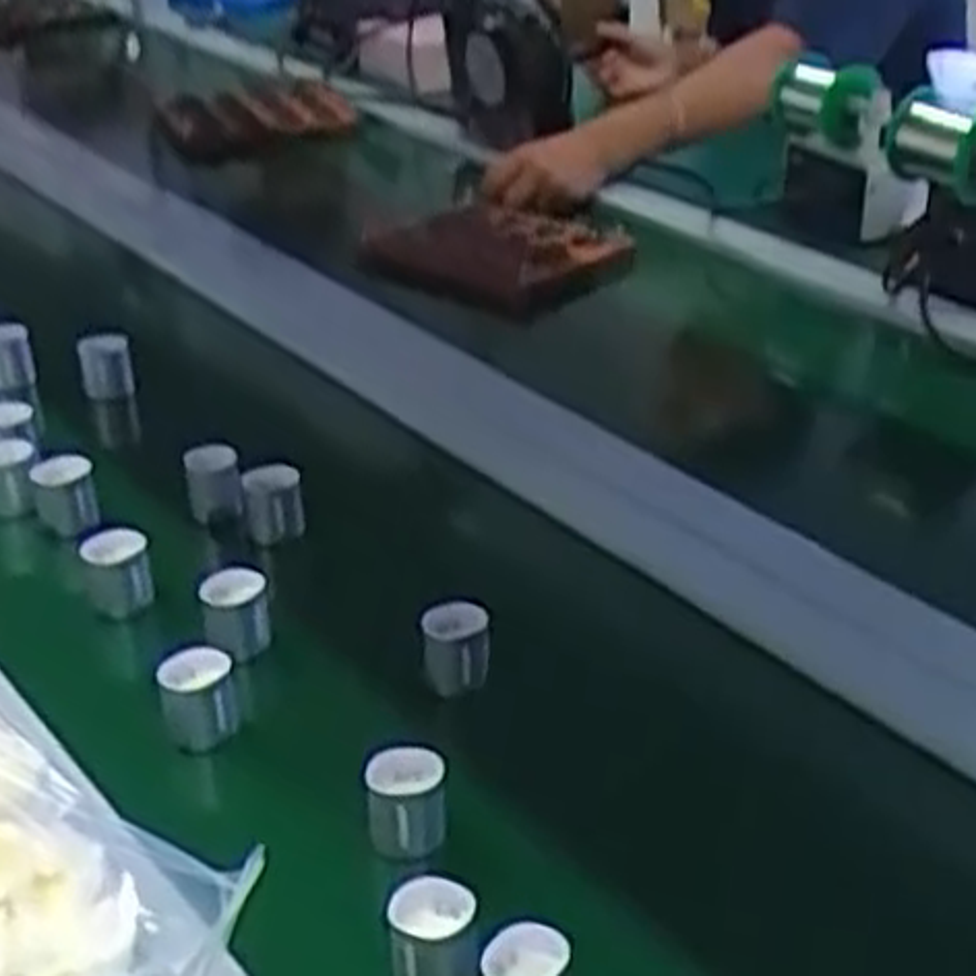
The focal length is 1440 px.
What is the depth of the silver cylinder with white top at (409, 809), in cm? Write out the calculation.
Endpoints: (404, 745), (404, 861)
True size ≈ 4.9 cm
Size in pixels = 861 − 745 = 116 px
Distance from the camera = focal length × true size ÷ size in pixels = 1440 × 4.9 ÷ 116 = 60.8 cm
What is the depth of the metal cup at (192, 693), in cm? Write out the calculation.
Endpoints: (197, 645), (197, 753)
True size ≈ 5.1 cm
Size in pixels = 753 − 645 = 108 px
Distance from the camera = focal length × true size ÷ size in pixels = 1440 × 5.1 ÷ 108 = 68.0 cm
